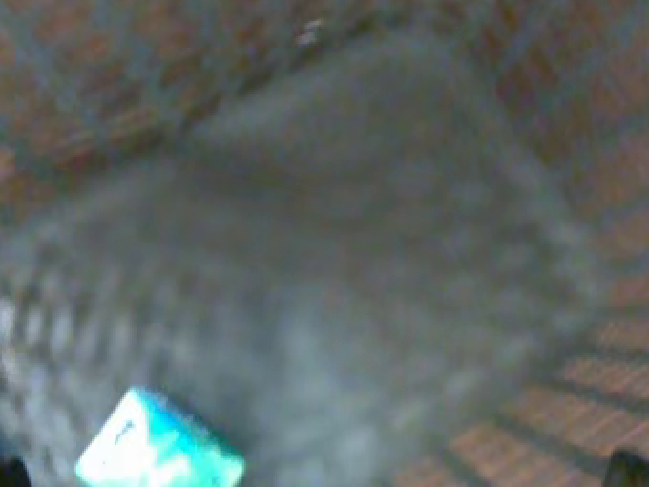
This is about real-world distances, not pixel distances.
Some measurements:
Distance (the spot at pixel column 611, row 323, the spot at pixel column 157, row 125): 27.6cm.
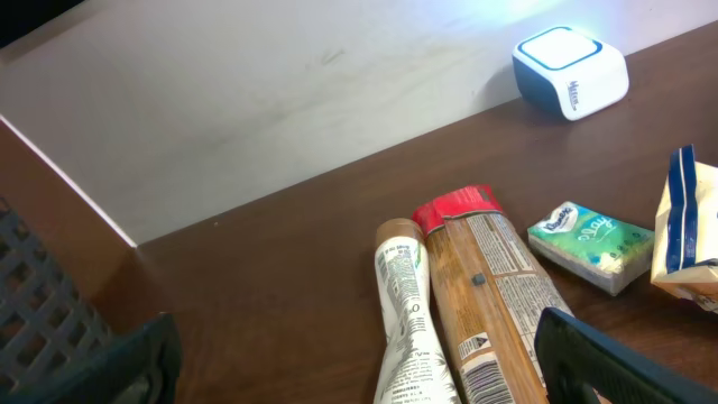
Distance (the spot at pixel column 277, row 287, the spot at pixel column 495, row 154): 31.6cm.
